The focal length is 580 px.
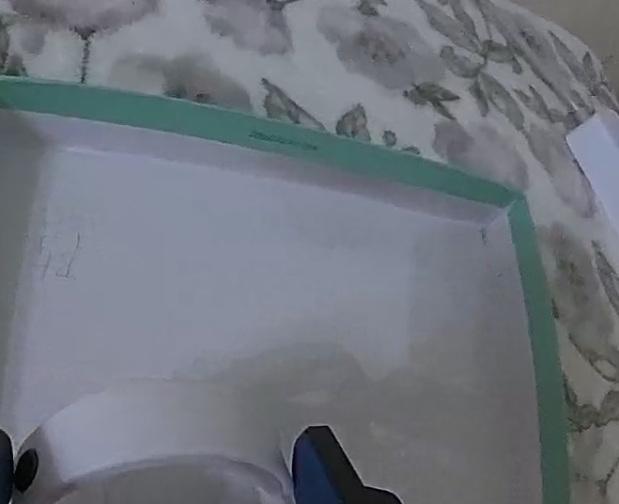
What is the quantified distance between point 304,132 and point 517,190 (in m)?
0.10

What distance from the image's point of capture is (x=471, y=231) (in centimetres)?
26.2

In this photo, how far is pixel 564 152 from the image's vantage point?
13.52 inches

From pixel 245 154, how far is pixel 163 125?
0.03m

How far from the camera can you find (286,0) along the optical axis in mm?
285

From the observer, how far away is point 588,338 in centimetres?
28.1

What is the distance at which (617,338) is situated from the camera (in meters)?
0.29

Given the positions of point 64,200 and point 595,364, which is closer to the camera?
point 64,200

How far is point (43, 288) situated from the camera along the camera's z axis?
167 mm

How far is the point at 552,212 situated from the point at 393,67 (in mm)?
119

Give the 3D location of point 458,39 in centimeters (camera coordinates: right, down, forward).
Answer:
(10.1, -13.3, 34.4)

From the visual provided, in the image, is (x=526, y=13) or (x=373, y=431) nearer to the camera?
(x=373, y=431)

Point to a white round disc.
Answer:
(151, 480)

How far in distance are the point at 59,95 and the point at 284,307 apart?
0.11 m

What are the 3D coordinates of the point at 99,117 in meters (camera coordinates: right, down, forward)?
(-0.071, -0.048, 0.186)

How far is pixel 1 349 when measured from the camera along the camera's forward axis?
153 millimetres

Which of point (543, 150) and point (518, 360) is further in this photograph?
point (543, 150)

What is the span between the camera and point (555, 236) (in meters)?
0.30
